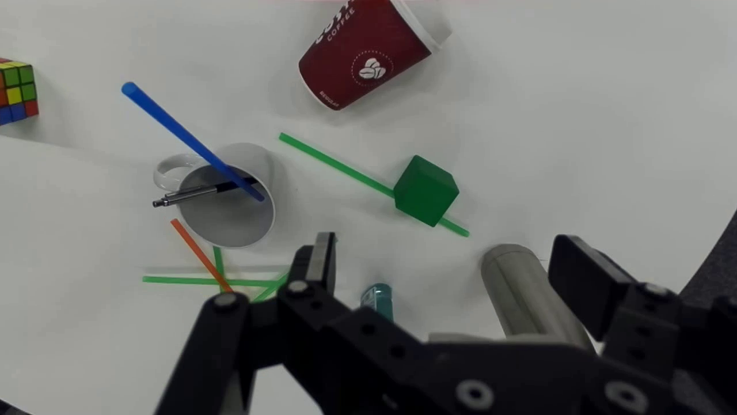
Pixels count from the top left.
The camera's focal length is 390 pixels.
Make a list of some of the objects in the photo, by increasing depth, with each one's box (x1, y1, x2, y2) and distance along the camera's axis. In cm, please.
- blue straw: [121, 82, 264, 201]; 21.8 cm
- red paper coffee cup: [299, 0, 451, 110]; 31.8 cm
- black silver pen: [152, 177, 258, 207]; 35.1 cm
- gray cylinder: [481, 244, 594, 351]; 39.9 cm
- green cube: [394, 155, 459, 227]; 40.5 cm
- white mug: [153, 143, 276, 248]; 42.5 cm
- teal battery: [360, 283, 393, 321]; 49.7 cm

